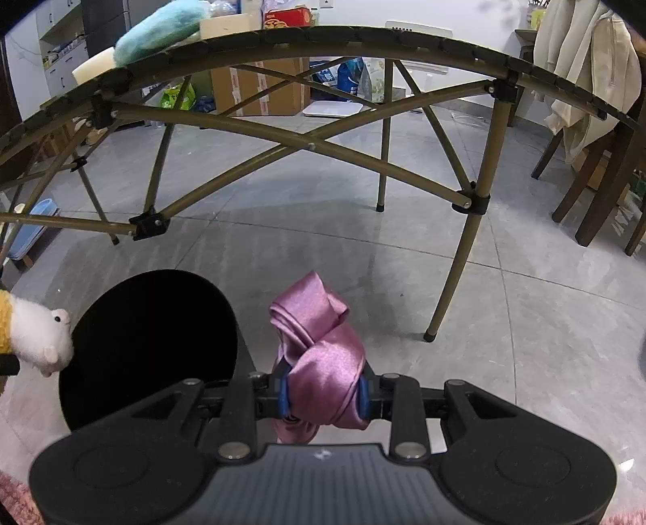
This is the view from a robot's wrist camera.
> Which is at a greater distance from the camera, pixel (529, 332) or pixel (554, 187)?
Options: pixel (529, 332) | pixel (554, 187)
pixel (554, 187)
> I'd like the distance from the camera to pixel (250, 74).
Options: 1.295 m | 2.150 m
1.295 m
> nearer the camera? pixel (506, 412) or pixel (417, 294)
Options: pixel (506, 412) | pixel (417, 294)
pixel (506, 412)
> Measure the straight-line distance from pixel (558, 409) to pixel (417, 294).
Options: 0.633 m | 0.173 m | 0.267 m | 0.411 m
0.411 m
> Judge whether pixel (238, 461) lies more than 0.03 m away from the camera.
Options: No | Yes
Yes
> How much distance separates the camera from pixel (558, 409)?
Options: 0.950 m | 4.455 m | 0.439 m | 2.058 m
0.439 m
